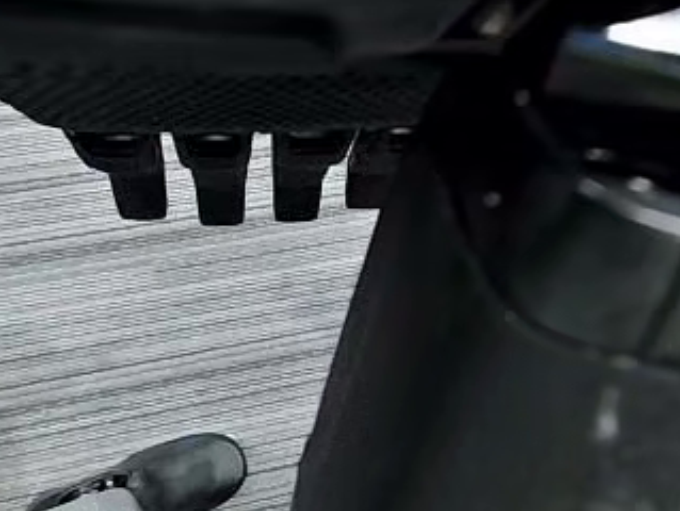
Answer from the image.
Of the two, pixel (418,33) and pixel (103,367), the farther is pixel (103,367).
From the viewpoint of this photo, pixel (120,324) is 58.4 centimeters away.
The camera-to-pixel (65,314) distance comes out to 57.5 centimeters.
